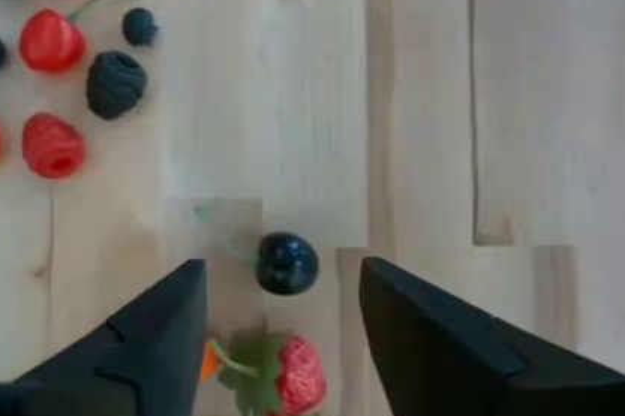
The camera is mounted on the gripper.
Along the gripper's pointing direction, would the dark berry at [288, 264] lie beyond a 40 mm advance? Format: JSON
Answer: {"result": true}
